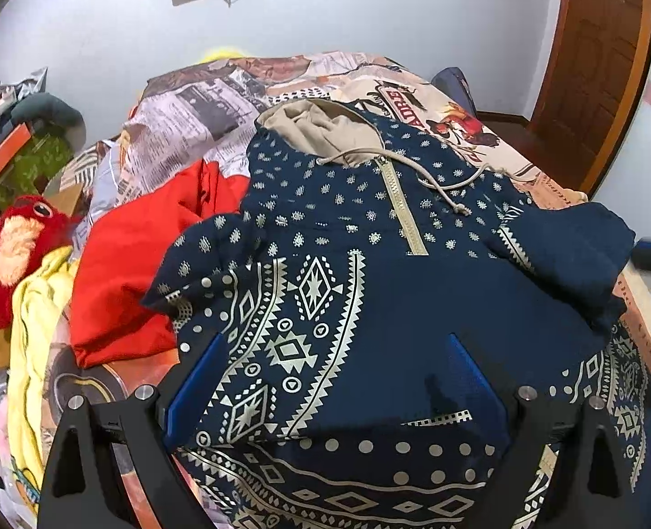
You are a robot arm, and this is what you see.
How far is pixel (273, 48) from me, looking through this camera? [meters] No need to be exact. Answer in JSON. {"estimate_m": 1.01}
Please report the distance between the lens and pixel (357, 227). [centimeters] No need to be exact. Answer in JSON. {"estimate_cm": 24}
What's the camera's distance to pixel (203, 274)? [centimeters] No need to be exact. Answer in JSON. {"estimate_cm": 21}
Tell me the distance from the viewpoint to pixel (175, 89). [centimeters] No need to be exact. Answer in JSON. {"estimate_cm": 42}
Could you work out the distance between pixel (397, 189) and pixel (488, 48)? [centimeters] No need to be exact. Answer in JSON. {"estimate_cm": 175}
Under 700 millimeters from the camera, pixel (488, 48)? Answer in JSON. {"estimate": false}
